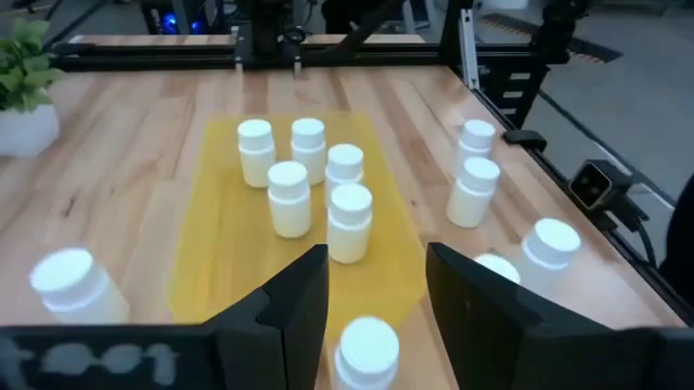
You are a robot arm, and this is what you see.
Is it the case that pixel (487,177) is closer to the camera than pixel (568,98)?

yes

Can you tell how far pixel (545,183) is from the camera in centimetres? Tell me briefly.

44.8 cm.

Estimate the camera's range to pixel (164,224). Measure in centimetres. Tell me briefly.

Somewhere near 36.2 cm.

Pixel (635,210) — depth in centimetres? Tell me briefly.

36.2 cm or so.

pixel (72,125) further from lens than pixel (26,125)

yes

How far apart are pixel (545,183) and pixel (72,125) in real space, point to point in centimetres? Tell me briefly.

About 64.8 cm apart.

Checking: how far is pixel (164,224) from pixel (26,125) in centimetres? Tell me briefly.

I'd say 22.3 cm.

